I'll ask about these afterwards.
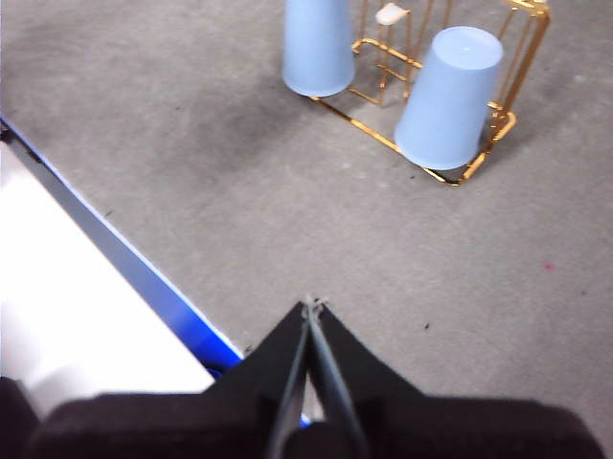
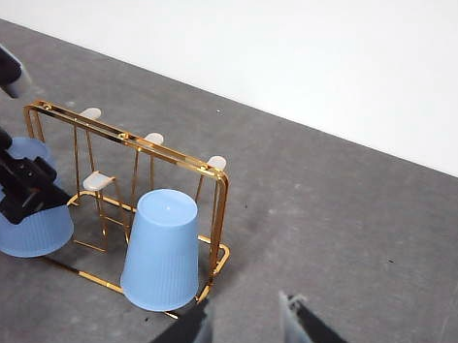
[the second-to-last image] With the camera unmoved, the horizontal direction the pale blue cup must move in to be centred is left.
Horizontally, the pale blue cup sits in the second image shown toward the left.
